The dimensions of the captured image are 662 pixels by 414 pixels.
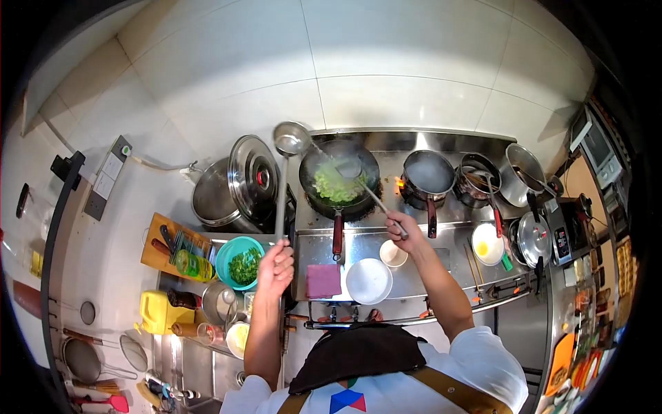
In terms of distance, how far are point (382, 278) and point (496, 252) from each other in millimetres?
546

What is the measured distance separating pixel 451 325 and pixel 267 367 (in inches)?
17.22

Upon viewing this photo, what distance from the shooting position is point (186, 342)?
2.519ft

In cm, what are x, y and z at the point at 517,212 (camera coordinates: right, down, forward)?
(105.4, 1.8, 78.0)

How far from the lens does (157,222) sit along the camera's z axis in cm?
68.1

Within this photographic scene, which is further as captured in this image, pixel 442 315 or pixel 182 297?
pixel 182 297

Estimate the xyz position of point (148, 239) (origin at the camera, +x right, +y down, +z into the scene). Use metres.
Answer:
(-0.696, 0.124, 0.631)

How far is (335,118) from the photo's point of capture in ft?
2.958

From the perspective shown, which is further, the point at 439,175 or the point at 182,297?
the point at 439,175

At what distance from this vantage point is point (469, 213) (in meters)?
0.852

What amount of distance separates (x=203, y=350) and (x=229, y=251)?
2.355 ft

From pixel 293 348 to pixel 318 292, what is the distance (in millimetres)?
1028

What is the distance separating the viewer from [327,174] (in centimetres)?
93.6

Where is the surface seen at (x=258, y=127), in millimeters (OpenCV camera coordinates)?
(-316, -402, 967)

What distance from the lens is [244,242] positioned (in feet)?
2.761

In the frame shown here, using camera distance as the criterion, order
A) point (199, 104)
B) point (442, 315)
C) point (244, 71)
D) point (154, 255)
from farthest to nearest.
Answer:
point (199, 104) > point (244, 71) > point (154, 255) > point (442, 315)

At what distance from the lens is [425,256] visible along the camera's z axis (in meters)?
0.468

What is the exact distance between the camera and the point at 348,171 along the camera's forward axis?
0.846 metres

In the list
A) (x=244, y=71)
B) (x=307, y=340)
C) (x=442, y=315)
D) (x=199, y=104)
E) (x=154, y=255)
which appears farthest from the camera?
(x=307, y=340)

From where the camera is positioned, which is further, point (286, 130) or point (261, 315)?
point (286, 130)

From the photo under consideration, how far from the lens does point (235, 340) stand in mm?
680

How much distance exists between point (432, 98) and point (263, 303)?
0.897 metres

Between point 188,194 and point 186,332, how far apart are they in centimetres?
73.5
